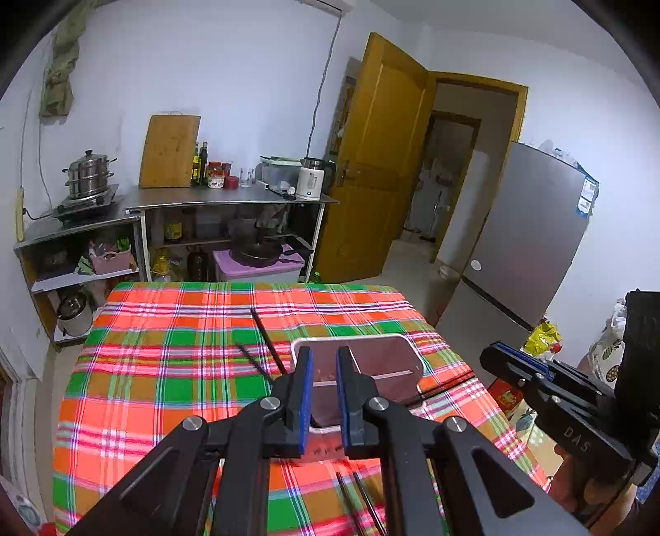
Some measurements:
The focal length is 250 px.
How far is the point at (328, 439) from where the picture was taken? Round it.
23 cm

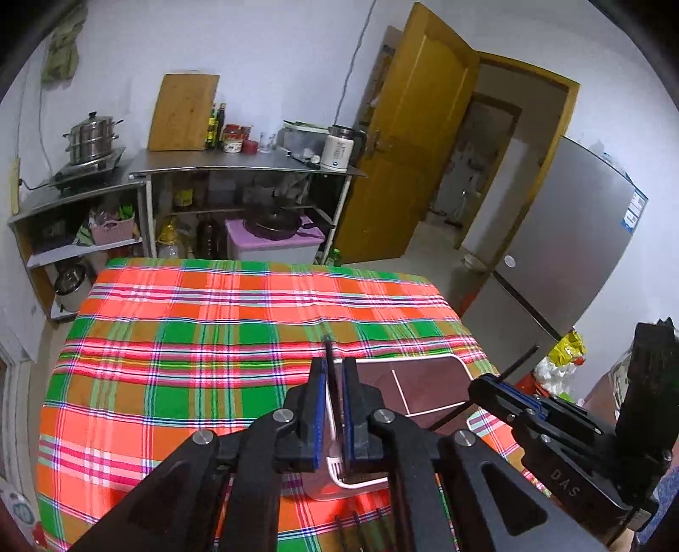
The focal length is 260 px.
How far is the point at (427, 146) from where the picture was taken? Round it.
153 cm

